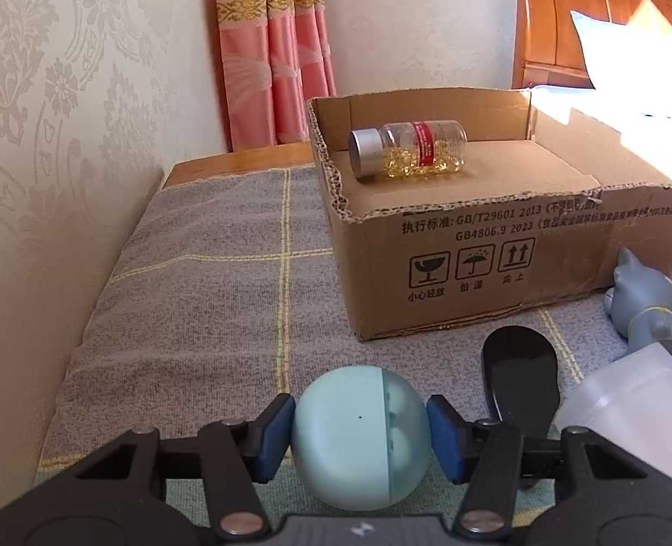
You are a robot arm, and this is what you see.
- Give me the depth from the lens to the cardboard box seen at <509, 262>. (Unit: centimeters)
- 20 cm
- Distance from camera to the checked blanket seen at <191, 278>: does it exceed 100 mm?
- yes
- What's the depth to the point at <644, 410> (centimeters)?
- 12 cm
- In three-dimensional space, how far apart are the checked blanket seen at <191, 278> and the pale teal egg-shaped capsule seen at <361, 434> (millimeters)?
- 188 mm
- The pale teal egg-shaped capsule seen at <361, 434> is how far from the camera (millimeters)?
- 118 mm
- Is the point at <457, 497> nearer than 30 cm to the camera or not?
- yes
